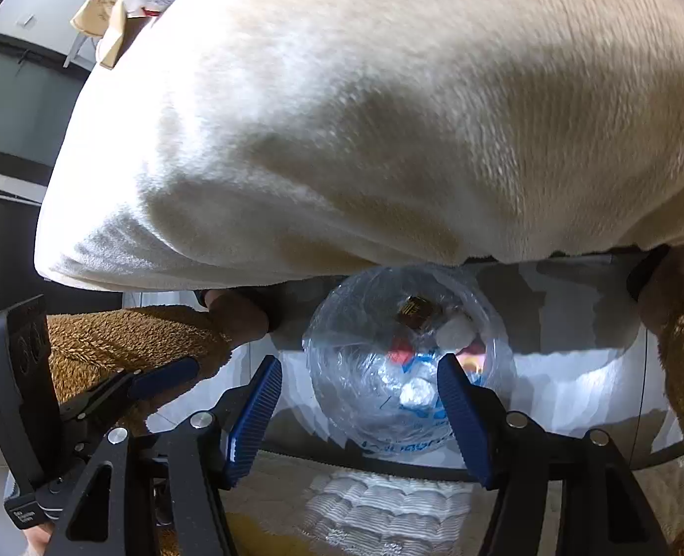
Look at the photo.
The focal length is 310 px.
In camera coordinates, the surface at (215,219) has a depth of 4 inches.
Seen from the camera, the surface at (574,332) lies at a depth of 14 inches.
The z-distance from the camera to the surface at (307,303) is 24 inches.
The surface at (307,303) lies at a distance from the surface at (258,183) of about 21 inches.
